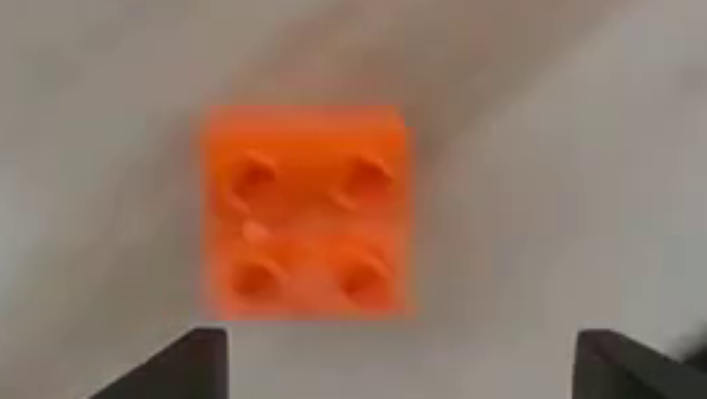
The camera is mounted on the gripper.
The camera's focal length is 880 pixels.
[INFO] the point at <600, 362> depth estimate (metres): 0.10
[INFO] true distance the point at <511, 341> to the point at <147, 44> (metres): 0.09
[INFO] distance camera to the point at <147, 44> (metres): 0.14
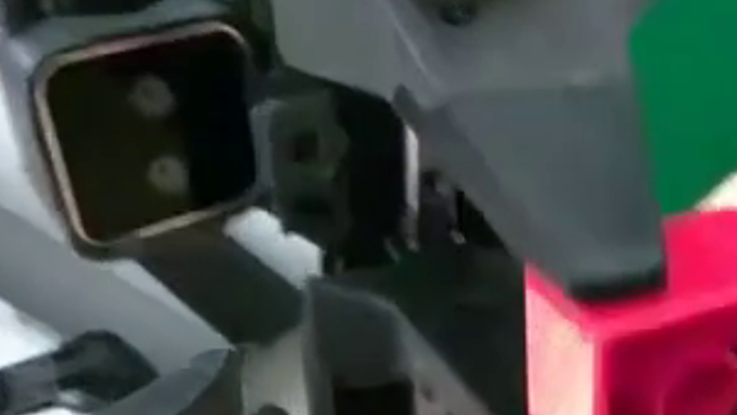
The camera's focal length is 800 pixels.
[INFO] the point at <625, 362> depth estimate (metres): 0.09
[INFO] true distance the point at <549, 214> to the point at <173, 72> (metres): 0.10
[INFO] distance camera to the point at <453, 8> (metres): 0.13
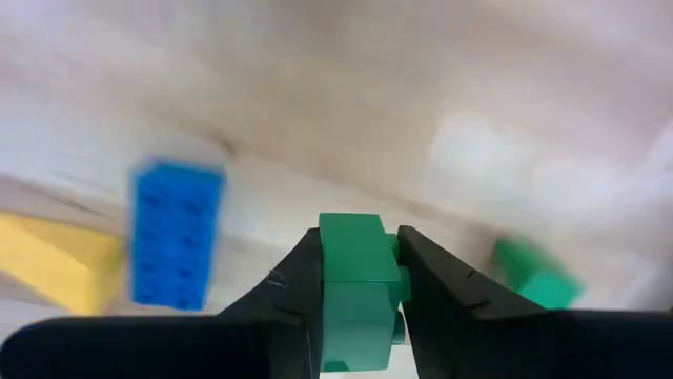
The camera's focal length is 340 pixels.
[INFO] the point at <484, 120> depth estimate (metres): 0.15
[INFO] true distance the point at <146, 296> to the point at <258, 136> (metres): 0.09
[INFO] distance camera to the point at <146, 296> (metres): 0.15
